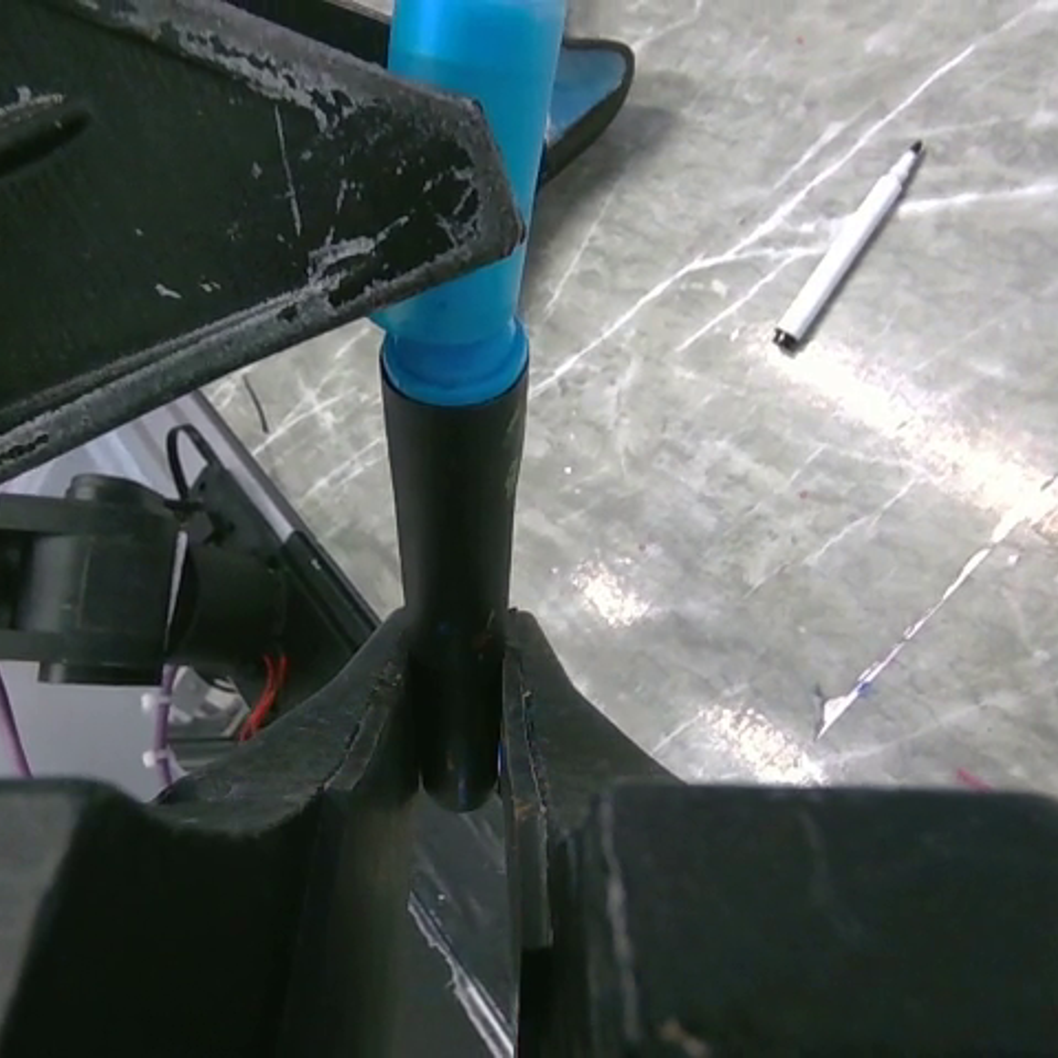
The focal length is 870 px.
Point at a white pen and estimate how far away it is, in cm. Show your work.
Pixel: (845, 247)
Edge pixels: (781, 345), (920, 141)
Apparent span = √((920 - 781)² + (345 - 141)²) = 247 px
Actual span ≈ 8.8 cm
Depth = focal length × actual span / apparent span = 870 × 8.8 / 247 = 31.0 cm
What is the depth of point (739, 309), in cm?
35.1
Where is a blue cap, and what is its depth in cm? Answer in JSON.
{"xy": [459, 353], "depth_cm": 8.7}
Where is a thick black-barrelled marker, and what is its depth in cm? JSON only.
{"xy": [455, 554], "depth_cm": 10.4}
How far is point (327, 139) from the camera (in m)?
0.07
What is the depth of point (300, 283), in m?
0.08
